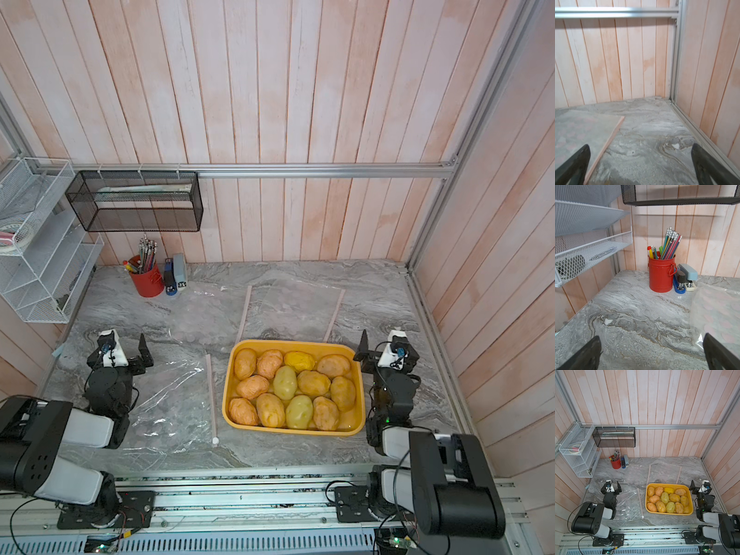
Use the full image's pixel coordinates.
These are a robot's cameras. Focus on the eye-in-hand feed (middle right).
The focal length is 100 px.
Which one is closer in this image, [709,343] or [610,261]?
[709,343]

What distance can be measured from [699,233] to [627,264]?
1.132ft

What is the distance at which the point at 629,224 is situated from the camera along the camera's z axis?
44.4 cm

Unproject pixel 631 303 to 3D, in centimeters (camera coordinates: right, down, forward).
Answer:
(-4.7, 7.5, 31.8)

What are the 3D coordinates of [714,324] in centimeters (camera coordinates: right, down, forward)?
(16.3, 10.7, 24.1)

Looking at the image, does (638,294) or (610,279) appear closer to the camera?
(638,294)

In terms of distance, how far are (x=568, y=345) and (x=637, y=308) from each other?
16.4 centimetres

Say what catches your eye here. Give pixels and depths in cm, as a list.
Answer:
- red pencil cup (661,274): 32.8 cm

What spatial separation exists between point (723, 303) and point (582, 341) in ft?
1.238

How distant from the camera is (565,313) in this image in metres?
0.327

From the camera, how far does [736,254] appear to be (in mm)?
404

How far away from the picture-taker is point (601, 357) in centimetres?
19.9

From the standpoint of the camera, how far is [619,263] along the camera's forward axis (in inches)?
20.80

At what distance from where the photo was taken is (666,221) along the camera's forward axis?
41.2 centimetres

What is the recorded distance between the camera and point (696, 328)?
235 mm

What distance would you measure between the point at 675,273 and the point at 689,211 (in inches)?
8.82

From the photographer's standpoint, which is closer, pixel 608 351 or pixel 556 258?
pixel 556 258

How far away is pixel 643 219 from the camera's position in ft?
1.400
